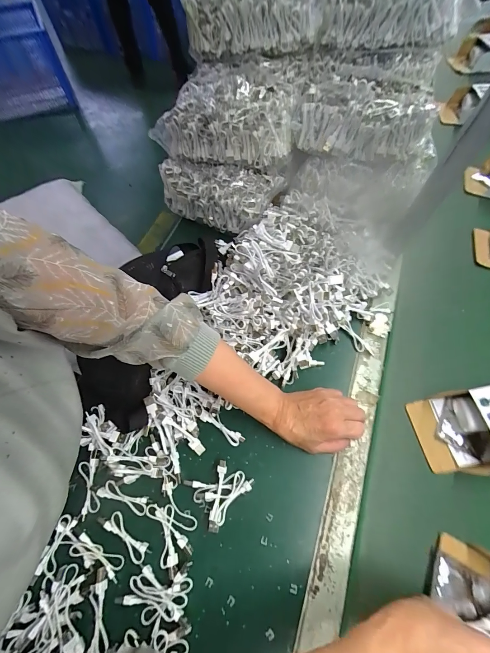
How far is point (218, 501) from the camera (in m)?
0.355
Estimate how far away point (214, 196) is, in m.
0.505
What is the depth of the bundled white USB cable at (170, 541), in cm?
34.9
